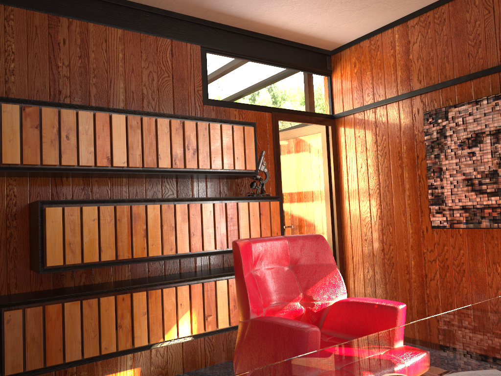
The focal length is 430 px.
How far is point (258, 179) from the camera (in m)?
3.20
